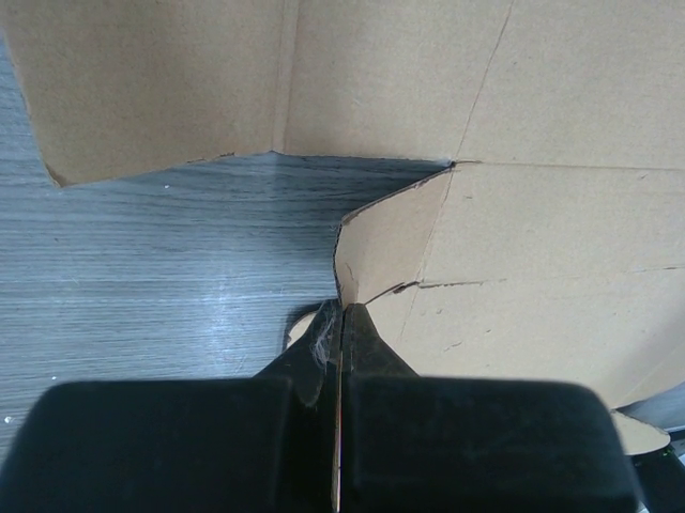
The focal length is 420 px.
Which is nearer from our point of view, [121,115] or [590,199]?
[121,115]

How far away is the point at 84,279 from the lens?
140mm

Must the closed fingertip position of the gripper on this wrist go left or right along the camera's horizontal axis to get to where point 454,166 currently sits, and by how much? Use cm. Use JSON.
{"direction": "right", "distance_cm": 4.1}

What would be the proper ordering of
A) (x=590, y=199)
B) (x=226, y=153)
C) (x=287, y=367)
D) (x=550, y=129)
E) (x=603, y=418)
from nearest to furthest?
(x=603, y=418), (x=287, y=367), (x=226, y=153), (x=550, y=129), (x=590, y=199)

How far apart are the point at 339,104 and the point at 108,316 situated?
113 mm

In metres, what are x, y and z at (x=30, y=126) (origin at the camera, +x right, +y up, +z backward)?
(-0.080, 0.034, -0.106)

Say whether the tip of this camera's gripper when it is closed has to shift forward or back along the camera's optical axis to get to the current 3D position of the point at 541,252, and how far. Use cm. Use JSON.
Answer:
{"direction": "forward", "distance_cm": 4.0}

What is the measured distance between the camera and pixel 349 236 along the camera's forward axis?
151 millimetres

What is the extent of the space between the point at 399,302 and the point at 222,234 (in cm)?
8.5

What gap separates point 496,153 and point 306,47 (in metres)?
0.076

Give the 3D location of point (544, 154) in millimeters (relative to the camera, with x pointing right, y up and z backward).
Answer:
(74, 38, -152)

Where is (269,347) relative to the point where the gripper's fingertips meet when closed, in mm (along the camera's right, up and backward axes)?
(-31, -24, -40)

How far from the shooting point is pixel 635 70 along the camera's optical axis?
13.7cm

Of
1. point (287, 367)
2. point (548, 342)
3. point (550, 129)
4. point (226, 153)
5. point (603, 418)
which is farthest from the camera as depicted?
point (548, 342)

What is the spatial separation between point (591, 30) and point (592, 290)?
0.144 metres

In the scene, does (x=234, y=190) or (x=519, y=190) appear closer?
(x=234, y=190)

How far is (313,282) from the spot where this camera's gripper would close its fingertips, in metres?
0.024

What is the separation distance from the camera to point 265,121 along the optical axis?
0.118 meters

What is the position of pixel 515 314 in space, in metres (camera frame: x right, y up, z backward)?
(0.090, -0.030, -0.219)

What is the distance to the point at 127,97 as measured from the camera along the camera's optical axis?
0.337 ft

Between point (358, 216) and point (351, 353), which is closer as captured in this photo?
point (351, 353)

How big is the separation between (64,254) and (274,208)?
0.224 ft

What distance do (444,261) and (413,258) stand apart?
1.6 cm

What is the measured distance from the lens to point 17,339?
0.150 m

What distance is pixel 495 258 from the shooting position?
18.4cm

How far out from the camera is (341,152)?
13.3 cm

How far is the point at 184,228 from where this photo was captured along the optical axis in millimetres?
138
